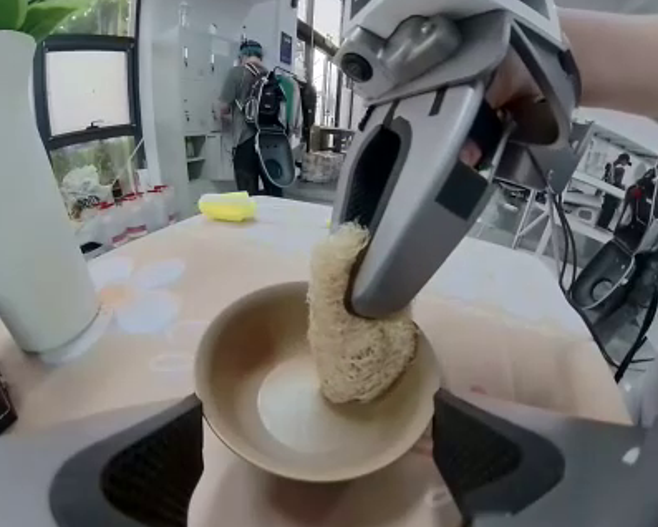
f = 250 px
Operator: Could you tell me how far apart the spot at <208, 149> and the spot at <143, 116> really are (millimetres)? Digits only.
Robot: 837
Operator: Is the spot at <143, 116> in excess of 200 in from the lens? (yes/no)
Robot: No.
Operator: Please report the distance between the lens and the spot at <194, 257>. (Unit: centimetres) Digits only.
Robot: 29.1
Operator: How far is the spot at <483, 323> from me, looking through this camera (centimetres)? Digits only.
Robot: 21.9
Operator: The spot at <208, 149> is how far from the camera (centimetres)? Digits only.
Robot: 222.7
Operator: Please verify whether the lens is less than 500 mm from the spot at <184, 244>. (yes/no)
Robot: Yes.
